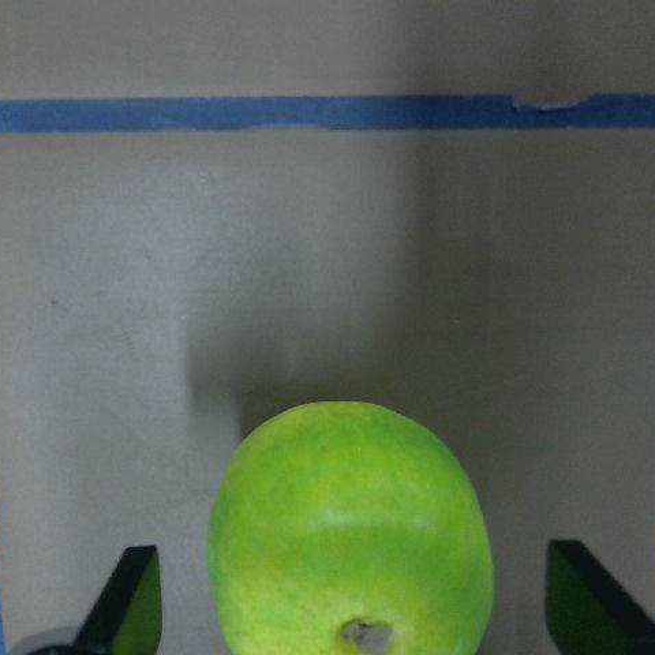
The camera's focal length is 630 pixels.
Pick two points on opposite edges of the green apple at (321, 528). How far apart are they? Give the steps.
Actual span ≈ 7.1 cm
Edge pixels: (210, 528), (485, 528)
Span in the image = 485 − 210 = 275 px
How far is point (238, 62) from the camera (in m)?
0.189
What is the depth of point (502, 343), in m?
0.204
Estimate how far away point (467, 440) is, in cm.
21.0
